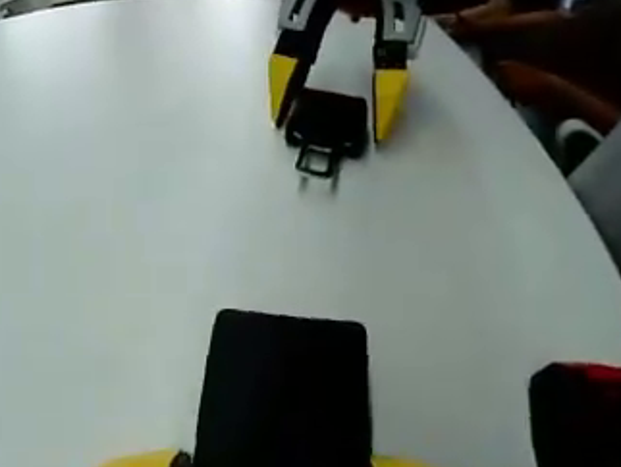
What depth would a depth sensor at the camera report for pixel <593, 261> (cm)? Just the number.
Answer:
21.7
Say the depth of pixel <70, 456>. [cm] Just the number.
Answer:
10.8
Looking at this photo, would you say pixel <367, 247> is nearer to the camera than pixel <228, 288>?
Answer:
no
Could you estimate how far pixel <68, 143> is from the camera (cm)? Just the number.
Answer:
24.1
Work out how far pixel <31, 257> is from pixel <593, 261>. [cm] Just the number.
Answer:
32.4
